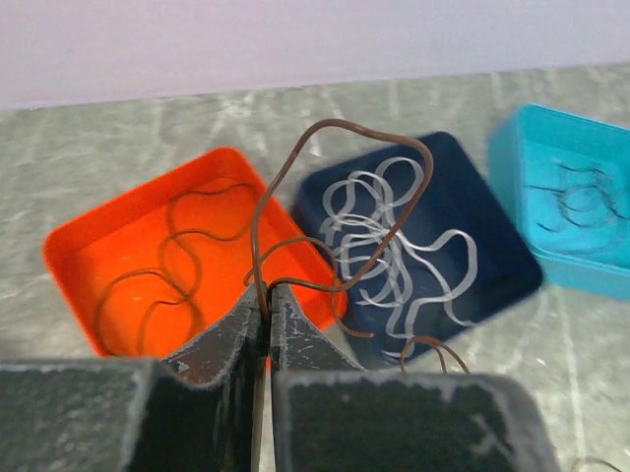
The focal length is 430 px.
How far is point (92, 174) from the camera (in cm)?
41.3
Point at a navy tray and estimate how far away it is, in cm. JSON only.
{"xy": [483, 275], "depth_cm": 43.4}
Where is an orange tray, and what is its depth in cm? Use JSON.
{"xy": [69, 246], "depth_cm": 36.0}
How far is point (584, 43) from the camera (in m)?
0.55
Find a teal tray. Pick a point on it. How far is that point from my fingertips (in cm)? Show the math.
Where the fingertips would meet: pixel (271, 288), depth ≈ 14.9 cm
Teal tray: pixel (621, 280), depth ≈ 41.8 cm
Ahead = object depth − fingertip depth = 41.8 − 14.9 = 26.9 cm
Right of the fingertips ≈ 33.7 cm
Down from the fingertips ≈ 2.4 cm
Straight-line distance = √(ahead² + right² + down²) = √(26.9² + 33.7² + 2.4²) = 43.2 cm
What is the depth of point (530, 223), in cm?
47.2
